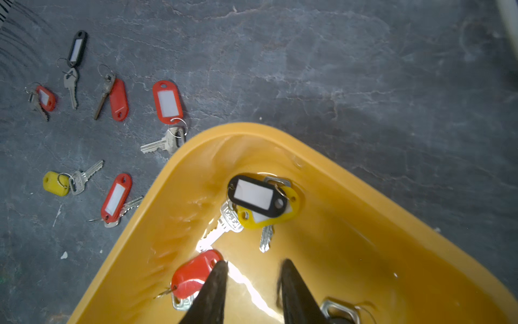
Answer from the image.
planar end effector move to the red tag at (x=189, y=277)	Left 5.3cm and down 5.8cm
fingertip distance (the red-tagged key at (x=166, y=95))	16.1cm
lateral gap from the jaws to the yellow-tagged key at (x=53, y=187)	Left 24.1cm
tool tip to the red tag at (x=189, y=277) along axis	3.0cm
measured fingertip distance to the yellow tag at (x=251, y=218)	4.5cm
